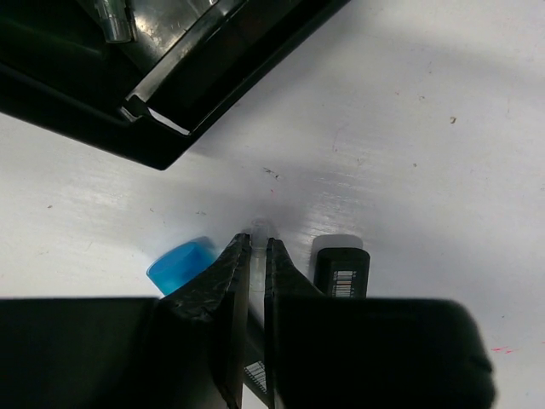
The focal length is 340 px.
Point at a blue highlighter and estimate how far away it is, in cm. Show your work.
Pixel: (180, 267)
Edges: (153, 283), (212, 243)
Span in pixels = √((212 − 153)² + (283 − 243)²) = 71 px
Physical span ≈ 3.0 cm
Depth = focal length × physical span ÷ span in pixels = 340 × 3.0 ÷ 71 = 14.4 cm
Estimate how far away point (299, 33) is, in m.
0.09
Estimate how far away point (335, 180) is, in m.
0.14
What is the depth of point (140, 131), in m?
0.09
